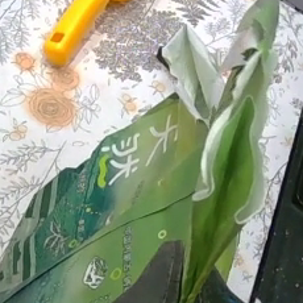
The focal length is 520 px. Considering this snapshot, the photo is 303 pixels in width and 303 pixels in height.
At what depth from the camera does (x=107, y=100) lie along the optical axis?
51.2cm

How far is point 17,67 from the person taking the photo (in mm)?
495

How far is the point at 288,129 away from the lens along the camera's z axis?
0.58m

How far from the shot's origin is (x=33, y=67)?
0.50 metres

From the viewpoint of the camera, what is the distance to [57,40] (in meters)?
0.51

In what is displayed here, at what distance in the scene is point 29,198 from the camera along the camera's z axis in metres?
0.42

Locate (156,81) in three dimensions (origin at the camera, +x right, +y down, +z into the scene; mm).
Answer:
(6, -73, 550)

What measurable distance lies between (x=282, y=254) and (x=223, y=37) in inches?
11.13

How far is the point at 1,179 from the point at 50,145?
5.5 cm

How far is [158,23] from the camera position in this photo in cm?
60.6

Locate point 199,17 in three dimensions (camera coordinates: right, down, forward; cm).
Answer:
(5.9, -16.1, 63.9)

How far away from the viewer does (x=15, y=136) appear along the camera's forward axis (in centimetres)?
45.1

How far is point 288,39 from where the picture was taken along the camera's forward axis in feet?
2.25

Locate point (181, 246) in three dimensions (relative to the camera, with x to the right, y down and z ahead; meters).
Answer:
(0.008, 0.026, 0.137)
